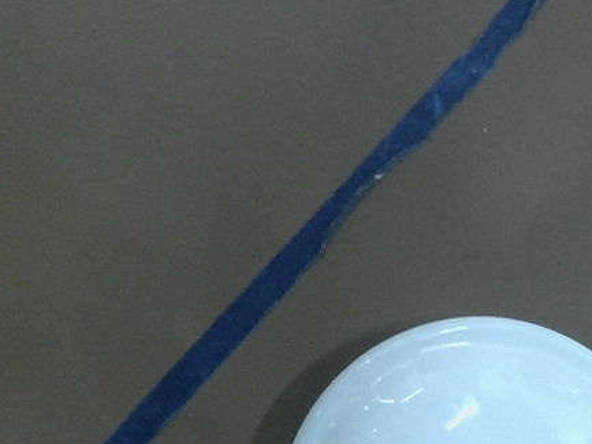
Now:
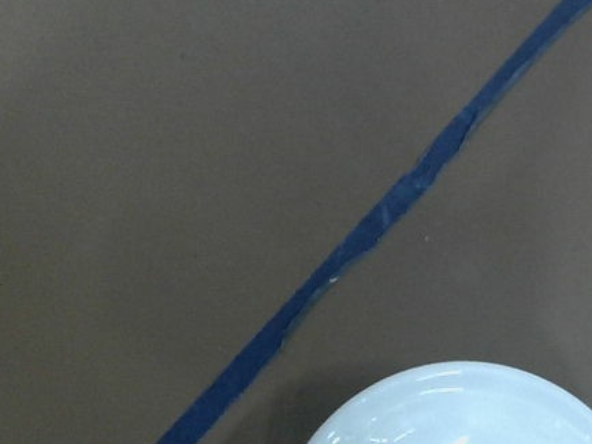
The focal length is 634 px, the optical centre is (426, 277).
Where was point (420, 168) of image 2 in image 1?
[477, 51]
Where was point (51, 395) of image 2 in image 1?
[71, 301]
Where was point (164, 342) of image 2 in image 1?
[193, 244]
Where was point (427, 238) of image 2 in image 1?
[484, 130]
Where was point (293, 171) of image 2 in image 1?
[333, 55]
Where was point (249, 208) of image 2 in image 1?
[285, 96]
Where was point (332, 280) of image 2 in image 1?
[378, 177]
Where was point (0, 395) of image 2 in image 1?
[17, 301]
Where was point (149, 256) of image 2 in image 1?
[176, 149]
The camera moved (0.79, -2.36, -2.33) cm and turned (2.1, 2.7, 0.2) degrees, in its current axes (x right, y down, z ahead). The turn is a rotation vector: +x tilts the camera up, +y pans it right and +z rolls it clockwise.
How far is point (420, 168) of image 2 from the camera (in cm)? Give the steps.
In image 1: (477, 51)
Lens distortion: small
With the camera's turn undone = (477, 51) rotated by (-2.1, -2.7, -0.2) degrees = (446, 77)
Parallax in y = 77 − 168 = -91 px
Pixels from centre = 77 − 277 = -200 px
Depth = (focal length × move down − pixels from centre × move ahead) / parallax = (634 × (-2.36) − (-200) × (-2.33)) / (-91) = (-1496.24 − 466) / (-91) = -1962.24 / (-91) = 21.6 cm
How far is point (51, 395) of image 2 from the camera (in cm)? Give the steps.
In image 1: (71, 301)
Lens distortion: small
With the camera's turn undone = (71, 301) rotated by (-2.1, -2.7, -0.2) degrees = (30, 327)
Parallax in y = 327 − 395 = -68 px
Pixels from centre = 327 − 277 = 50 px
Depth = (focal length × move down − pixels from centre × move ahead) / parallax = (634 × (-2.36) − 50 × (-2.33)) / (-68) = (-1496.24 − (-116.5)) / (-68) = -1379.74 / (-68) = 20.3 cm
